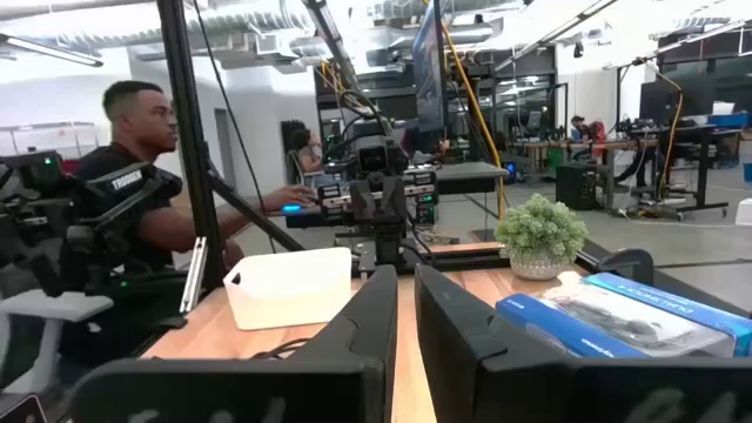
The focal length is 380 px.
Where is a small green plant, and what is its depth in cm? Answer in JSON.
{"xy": [542, 228], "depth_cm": 61.9}
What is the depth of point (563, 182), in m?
4.919
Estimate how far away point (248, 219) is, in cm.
76.9
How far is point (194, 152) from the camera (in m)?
0.726
